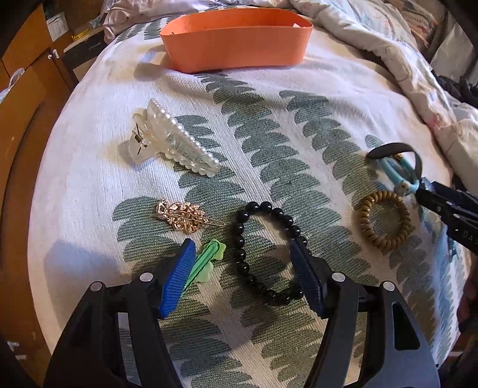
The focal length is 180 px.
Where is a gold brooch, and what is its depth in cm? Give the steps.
Position in the image: (186, 217)
Opposite edges: (187, 232), (192, 203)
Apparent size = √((192 − 187)² + (232 − 203)²) = 29 px
Real size ≈ 2.1 cm
Depth = focal length × real size / apparent size = 180 × 2.1 / 29 = 13.0 cm
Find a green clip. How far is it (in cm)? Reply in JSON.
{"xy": [213, 251], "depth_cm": 12.1}
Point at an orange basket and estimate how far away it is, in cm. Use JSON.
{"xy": [234, 37], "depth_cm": 15.2}
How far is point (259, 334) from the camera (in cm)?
10.1
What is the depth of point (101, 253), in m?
0.109
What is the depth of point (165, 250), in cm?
12.2
